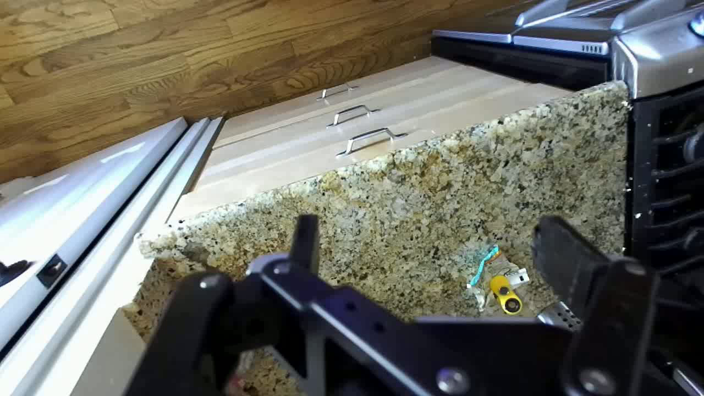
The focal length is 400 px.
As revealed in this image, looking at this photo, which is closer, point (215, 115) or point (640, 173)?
point (640, 173)

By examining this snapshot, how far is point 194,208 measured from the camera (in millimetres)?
628

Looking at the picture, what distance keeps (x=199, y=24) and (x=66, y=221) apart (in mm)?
804

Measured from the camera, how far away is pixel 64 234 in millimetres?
682

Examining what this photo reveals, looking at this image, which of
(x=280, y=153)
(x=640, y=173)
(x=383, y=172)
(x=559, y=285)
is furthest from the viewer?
(x=280, y=153)

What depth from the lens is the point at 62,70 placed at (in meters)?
1.29

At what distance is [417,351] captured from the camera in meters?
0.07

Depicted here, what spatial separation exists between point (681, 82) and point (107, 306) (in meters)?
0.85

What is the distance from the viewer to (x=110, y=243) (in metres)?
0.68

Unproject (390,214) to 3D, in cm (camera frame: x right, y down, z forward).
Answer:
(5.5, 2.4, 62.5)

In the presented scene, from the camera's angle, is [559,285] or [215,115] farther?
[215,115]

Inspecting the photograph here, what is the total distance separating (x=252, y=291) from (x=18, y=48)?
1592 mm

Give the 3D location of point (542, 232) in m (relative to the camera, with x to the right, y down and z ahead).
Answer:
(0.073, 0.013, 0.158)

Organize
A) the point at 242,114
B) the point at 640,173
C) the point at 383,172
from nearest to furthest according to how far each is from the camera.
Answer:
the point at 383,172 → the point at 640,173 → the point at 242,114

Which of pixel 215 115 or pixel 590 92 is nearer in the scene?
pixel 590 92

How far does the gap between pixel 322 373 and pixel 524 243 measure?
2.178 ft

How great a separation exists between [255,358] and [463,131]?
0.51m

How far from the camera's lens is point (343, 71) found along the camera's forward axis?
4.628 feet

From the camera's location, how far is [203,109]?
1395mm

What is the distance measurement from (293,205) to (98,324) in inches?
11.04

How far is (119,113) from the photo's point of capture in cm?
136.2

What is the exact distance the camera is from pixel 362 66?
1.41m

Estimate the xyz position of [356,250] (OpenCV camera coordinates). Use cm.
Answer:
(0.2, 8.2, 64.1)
